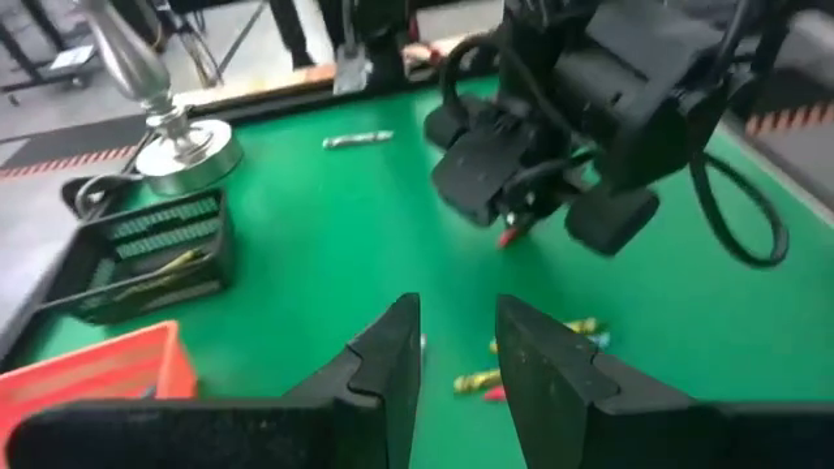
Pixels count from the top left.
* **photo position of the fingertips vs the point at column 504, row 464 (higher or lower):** higher
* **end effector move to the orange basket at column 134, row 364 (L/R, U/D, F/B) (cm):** left by 22.6, down by 14.1, forward by 16.6
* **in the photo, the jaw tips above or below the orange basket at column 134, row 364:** above
